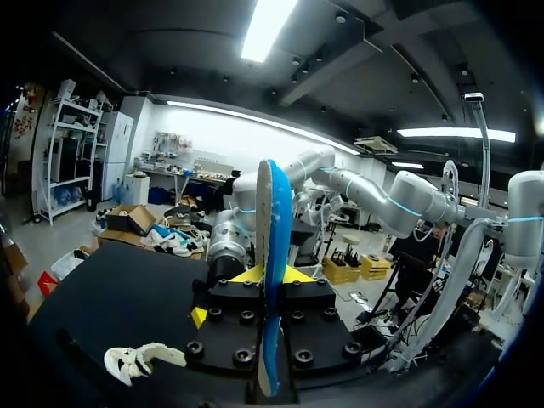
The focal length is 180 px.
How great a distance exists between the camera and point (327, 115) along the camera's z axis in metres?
4.682

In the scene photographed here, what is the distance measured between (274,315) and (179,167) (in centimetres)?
482.8

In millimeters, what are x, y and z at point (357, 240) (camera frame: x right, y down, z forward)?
(1390, 688, 2709)

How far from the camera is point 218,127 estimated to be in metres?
4.356

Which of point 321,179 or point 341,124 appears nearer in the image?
point 321,179

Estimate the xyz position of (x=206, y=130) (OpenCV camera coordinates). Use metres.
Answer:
(-1.769, -1.832, 4.285)

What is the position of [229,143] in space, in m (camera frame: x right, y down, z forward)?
(-1.154, -1.485, 4.477)

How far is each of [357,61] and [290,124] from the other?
2940mm

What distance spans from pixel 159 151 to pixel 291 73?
148.95 inches

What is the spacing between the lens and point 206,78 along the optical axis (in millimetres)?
3512

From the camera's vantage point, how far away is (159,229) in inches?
45.21

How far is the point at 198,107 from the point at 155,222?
3908 mm

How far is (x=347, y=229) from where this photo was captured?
508.0 centimetres

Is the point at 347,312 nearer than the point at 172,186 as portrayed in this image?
Yes

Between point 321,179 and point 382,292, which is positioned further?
point 382,292

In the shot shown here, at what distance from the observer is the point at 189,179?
404.5 centimetres

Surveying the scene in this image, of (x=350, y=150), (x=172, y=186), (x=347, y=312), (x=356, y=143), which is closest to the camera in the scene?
(x=347, y=312)

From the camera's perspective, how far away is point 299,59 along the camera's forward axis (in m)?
2.509

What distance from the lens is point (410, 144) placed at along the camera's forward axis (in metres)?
3.975

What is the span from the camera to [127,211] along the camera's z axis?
1.170m

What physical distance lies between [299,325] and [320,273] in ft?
6.622

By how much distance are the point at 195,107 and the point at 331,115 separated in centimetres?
387.6

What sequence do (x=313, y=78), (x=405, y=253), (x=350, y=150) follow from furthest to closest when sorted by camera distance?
(x=350, y=150)
(x=313, y=78)
(x=405, y=253)
